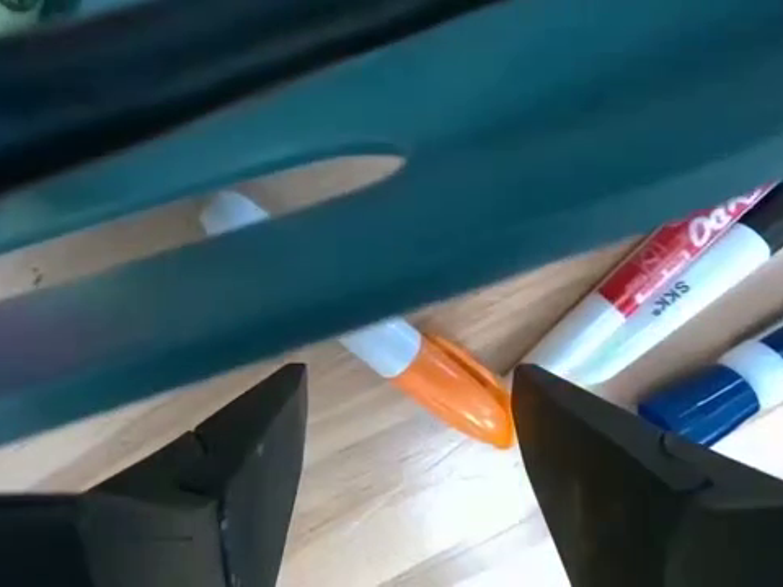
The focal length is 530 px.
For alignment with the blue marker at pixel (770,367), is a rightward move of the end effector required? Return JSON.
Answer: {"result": true}
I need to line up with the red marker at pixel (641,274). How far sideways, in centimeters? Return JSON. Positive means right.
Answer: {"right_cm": 5.1}
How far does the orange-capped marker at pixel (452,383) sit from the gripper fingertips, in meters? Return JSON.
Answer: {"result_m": 0.012}
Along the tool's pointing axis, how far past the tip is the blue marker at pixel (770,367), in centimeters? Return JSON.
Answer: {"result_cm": 2.0}
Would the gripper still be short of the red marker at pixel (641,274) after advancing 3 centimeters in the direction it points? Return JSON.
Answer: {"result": false}
